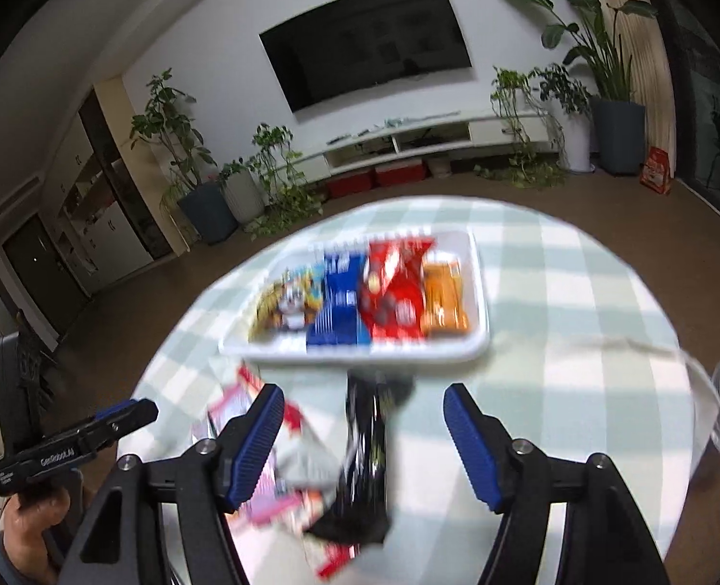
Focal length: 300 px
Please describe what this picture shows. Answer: A gripper with blue-padded fingers is positioned over a round table with a checked cloth, on which snack packets lie both in a white tray and loose, in a living room with potted plants.
quick q: the point at (x=293, y=299) farther from cam than pixel (x=278, y=475)? Answer: yep
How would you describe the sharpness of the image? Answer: Somewhat blurred, especially on the table
Which is the more faraway one, the blue packet at (x=339, y=310) or the white tray at (x=478, y=310)? Answer: the blue packet
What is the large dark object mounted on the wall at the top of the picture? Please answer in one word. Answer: Television
quick q: the black packet at (x=365, y=464) farther from cam than pixel (x=528, y=158)? Answer: nope
